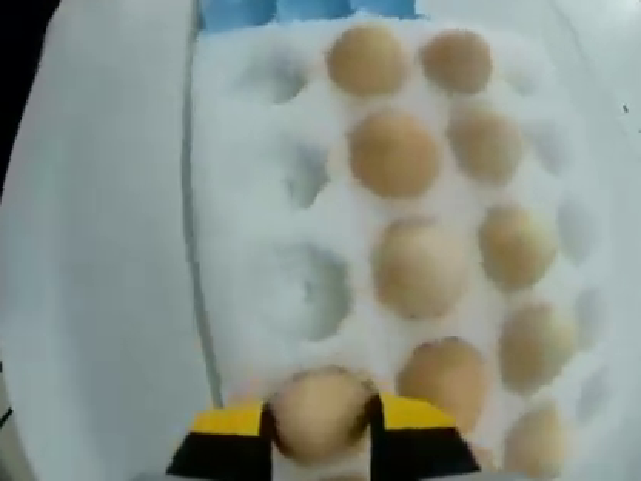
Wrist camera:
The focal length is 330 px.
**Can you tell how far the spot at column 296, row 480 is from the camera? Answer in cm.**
11.3cm

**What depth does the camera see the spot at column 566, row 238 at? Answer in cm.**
13.8cm

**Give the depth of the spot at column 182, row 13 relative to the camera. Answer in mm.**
189mm

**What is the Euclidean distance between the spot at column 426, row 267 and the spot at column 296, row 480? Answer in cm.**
10.7cm

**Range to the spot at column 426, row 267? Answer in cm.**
11.5cm

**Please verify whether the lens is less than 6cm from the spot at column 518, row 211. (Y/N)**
N

